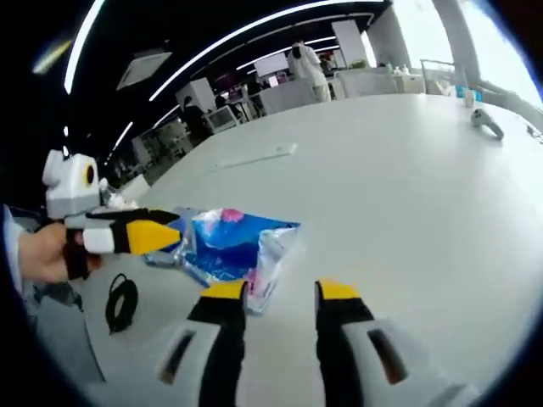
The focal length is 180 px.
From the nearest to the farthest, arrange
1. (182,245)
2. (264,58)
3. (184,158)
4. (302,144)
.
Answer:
(182,245), (302,144), (184,158), (264,58)

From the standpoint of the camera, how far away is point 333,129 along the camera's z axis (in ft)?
1.339

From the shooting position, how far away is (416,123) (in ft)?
0.998

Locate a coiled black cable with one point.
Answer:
(120,303)

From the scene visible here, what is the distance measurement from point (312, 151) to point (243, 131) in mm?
550

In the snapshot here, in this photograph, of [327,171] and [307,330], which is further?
[327,171]

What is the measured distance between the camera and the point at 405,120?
0.329 metres

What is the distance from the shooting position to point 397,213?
0.159 metres

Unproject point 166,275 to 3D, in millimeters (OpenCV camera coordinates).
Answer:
(-160, 104, 205)

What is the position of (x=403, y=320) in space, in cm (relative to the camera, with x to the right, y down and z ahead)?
(9.1, 8.5, 8.4)

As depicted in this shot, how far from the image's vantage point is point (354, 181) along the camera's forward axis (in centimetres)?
22.5

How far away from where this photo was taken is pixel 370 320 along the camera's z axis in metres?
0.055

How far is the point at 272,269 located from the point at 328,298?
84 millimetres

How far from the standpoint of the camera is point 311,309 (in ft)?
0.400

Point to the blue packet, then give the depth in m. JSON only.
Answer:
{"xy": [233, 246], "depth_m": 0.173}

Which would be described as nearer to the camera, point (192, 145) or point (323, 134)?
point (323, 134)

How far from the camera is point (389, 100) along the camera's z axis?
518 mm

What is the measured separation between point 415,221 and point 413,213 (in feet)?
0.042

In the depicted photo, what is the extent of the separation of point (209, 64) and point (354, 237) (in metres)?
6.085
